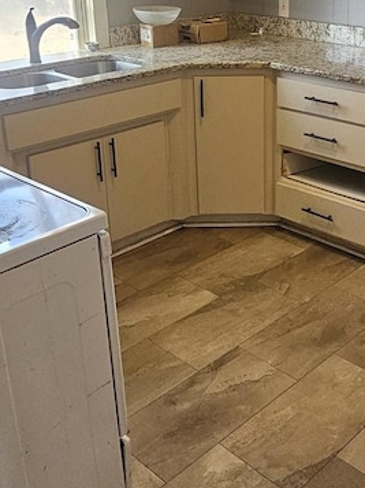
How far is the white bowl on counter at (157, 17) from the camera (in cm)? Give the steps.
Opposite edges: (133, 14), (181, 12)
Real size ≈ 25.3 cm
Apparent size = sqrt((181 - 133)^2 + (14 - 12)^2) = 48 px
Focal length ≈ 670 px
Depth = focal length * real size / apparent size = 670 * 25.3 / 48 = 353.1 cm
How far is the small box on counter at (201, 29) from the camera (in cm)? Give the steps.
Opposite edges: (180, 33), (228, 29)
Real size ≈ 26.7 cm
Apparent size = sqrt((228 - 180)^2 + (33 - 29)^2) = 48 px
Depth = focal length * real size / apparent size = 670 * 26.7 / 48 = 372.7 cm
